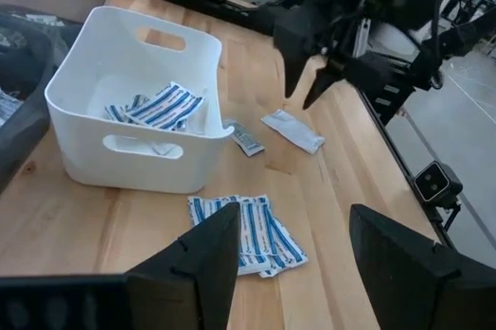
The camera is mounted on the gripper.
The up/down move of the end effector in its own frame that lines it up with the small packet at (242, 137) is 4.6 centimetres down.
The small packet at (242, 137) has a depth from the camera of 38.3 centimetres.
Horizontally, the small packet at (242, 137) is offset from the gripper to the left.
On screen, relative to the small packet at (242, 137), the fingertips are lower.
